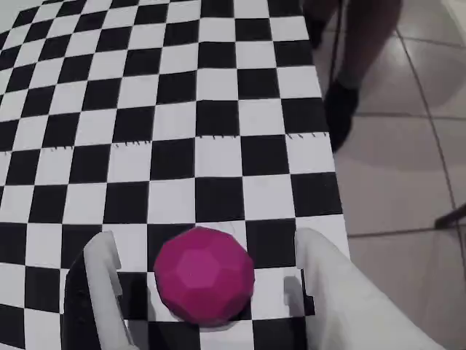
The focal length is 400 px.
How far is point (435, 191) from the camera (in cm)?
85.4
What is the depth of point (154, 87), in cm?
18.8
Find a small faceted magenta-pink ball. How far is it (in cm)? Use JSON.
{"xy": [202, 267], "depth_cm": 11.7}
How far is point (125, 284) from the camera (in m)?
0.144
